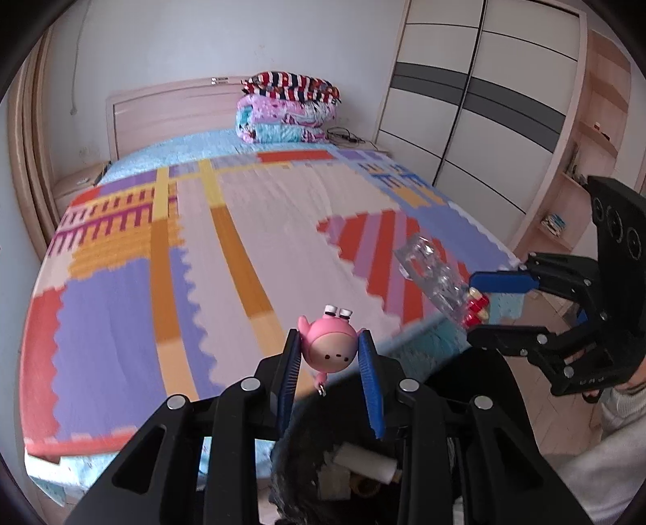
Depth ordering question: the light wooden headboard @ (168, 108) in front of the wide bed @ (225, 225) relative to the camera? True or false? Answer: False.
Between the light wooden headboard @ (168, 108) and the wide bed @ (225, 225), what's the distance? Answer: About 70.3 inches.
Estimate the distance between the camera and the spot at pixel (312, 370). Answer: About 7.1 inches.
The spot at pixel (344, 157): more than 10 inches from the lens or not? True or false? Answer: True.
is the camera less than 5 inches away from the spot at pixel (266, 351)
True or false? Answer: False.
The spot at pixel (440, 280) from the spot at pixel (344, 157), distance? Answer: About 19.1 inches.
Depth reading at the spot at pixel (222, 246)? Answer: About 10.6 inches.
